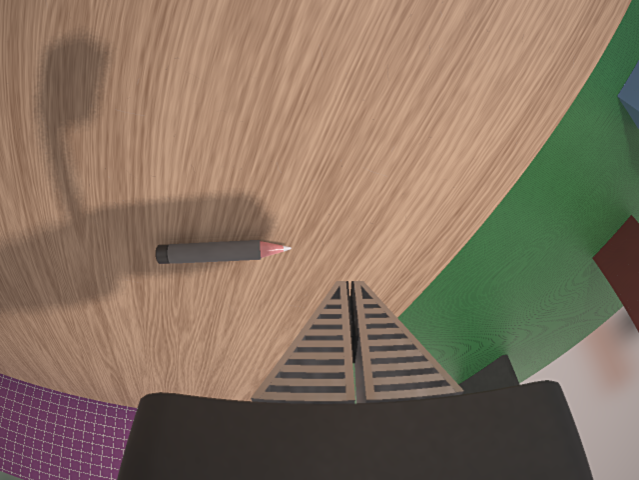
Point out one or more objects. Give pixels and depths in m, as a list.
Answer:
- marker (216,251): 0.221 m

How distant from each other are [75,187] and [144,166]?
2.28 inches

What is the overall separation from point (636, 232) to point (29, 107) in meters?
2.504

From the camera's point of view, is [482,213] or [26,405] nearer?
[482,213]

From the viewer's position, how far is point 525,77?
0.537ft

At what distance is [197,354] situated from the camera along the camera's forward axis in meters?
0.353

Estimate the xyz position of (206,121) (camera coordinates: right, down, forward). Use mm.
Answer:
(-62, -65, 166)

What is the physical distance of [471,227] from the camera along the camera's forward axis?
25.8 cm

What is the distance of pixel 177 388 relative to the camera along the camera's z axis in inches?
16.95

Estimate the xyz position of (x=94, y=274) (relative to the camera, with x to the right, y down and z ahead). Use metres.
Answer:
(-0.194, 0.030, 0.237)

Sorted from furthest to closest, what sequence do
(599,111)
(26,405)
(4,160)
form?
(599,111)
(26,405)
(4,160)

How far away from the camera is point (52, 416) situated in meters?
0.419

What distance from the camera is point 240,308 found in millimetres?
294

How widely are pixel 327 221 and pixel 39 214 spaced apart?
222 millimetres

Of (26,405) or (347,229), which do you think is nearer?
(347,229)

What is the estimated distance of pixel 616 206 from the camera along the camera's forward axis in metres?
1.350

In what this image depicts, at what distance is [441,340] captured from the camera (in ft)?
6.812

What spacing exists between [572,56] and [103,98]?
29.3cm
